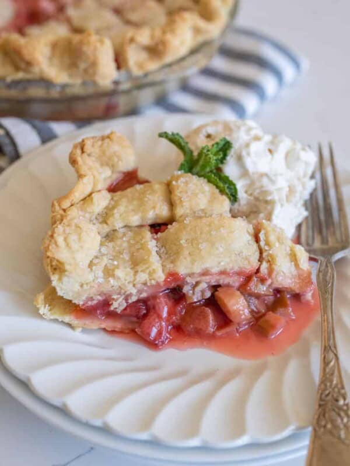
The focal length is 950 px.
Input: Tell me if point (6, 102) is nearer to the camera than 30 centimetres. True or false?
Output: false
Input: Camera-to-mint sprig located at (206, 162) range? Write numbers in words.
Output: forty-six centimetres
Input: Depth to point (80, 395), please. Write numbers in words.
Output: thirty-eight centimetres
Input: I'd like the distance from the camera to point (59, 322). Write numbers in words.
Output: forty-two centimetres
Input: Measure point (322, 272) to the mint sprig located at (206, 162), straight line. Write numbers in words.
Output: eight centimetres
Input: I want to know how far point (322, 272) is from the camera. Write numbers in words.
Output: forty-five centimetres
